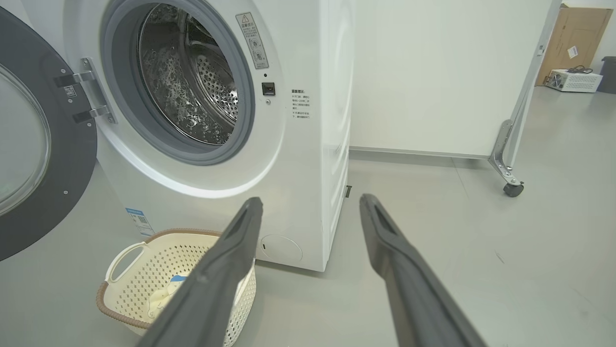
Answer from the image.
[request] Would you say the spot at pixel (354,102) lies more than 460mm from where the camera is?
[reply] yes
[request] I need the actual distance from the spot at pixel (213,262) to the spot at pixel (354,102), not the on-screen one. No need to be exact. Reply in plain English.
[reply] Straight-line distance, the spot at pixel (213,262) to the spot at pixel (354,102): 1000mm.
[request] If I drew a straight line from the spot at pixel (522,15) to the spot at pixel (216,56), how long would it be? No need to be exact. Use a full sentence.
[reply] The distance of the spot at pixel (522,15) from the spot at pixel (216,56) is about 978mm.
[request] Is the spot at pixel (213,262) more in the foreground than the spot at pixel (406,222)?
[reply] yes
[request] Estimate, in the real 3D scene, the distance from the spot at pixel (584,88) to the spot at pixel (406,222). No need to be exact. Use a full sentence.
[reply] A string stretched from the spot at pixel (584,88) to the spot at pixel (406,222) would measure 2636mm.
